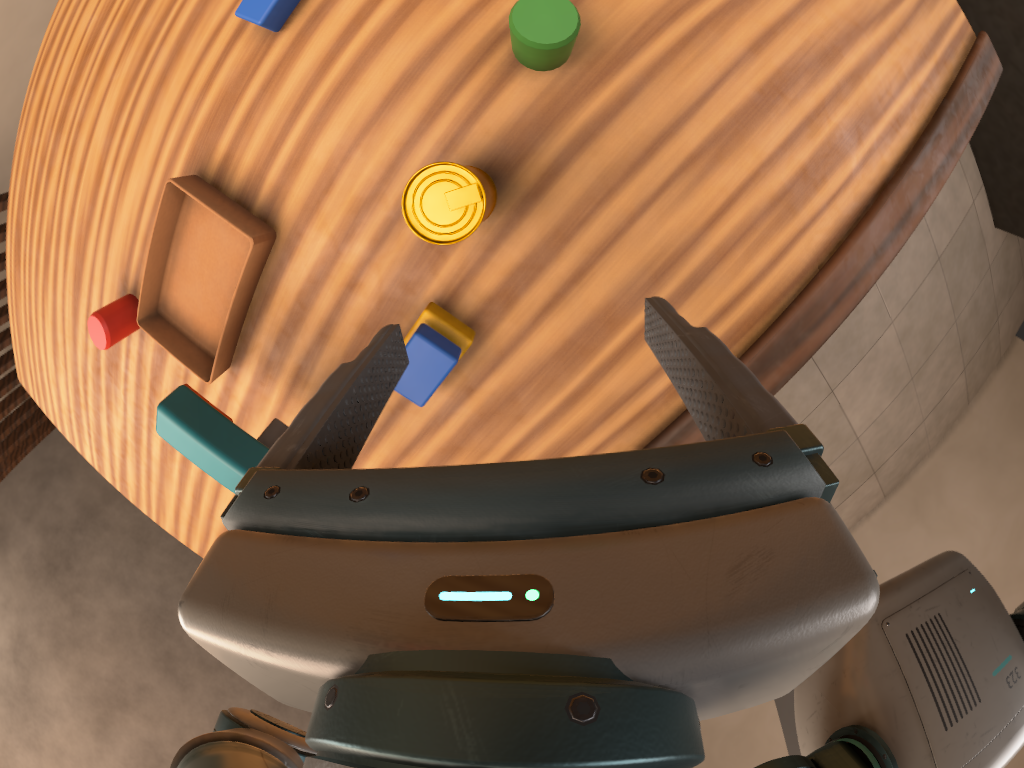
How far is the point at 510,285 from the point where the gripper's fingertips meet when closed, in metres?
0.21

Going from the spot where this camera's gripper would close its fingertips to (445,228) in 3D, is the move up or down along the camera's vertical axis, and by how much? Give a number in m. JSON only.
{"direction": "up", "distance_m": 0.085}

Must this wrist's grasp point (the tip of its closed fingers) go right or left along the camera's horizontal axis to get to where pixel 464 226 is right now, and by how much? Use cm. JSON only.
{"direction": "left", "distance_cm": 4.0}

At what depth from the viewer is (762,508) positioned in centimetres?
5.9

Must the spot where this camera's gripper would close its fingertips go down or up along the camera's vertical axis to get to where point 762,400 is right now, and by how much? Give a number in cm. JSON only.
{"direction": "down", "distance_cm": 3.3}

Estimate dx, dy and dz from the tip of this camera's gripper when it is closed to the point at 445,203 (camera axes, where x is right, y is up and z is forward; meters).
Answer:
(-0.053, 0.101, 0.057)

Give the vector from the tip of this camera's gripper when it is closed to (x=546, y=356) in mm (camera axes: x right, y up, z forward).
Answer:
(32, 2, 231)

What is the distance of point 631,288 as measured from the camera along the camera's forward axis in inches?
15.54

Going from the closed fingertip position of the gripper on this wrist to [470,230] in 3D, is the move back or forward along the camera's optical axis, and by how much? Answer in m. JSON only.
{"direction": "forward", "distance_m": 0.067}

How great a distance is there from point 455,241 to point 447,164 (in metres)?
0.06

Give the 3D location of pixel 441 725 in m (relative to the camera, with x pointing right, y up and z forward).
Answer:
(-0.007, -0.035, 0.030)

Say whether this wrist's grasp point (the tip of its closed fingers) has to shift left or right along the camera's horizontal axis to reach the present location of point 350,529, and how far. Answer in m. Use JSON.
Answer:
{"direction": "left", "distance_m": 0.036}

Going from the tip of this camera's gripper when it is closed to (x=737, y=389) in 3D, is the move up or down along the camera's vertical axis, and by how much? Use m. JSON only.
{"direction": "down", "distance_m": 0.030}

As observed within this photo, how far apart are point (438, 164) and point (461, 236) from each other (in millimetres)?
56

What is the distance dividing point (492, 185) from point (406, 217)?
105mm

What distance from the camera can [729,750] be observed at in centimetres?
142.8

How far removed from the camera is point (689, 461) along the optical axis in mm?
72

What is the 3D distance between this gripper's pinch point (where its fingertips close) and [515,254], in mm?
203

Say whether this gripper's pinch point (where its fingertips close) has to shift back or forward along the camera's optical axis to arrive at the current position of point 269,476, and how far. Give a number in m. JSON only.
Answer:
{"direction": "back", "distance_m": 0.122}

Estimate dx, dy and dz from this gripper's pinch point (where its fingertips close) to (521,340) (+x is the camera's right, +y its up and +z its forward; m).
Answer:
(0.005, 0.019, 0.223)
